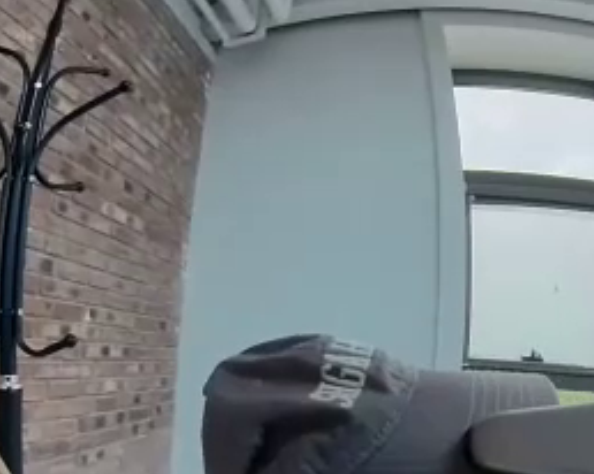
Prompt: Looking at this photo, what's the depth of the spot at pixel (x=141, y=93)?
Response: 1287 mm

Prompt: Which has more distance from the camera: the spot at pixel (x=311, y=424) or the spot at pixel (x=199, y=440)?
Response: the spot at pixel (x=199, y=440)

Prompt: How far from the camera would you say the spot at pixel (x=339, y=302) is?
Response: 1282 mm

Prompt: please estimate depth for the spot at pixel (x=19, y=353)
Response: 695 mm

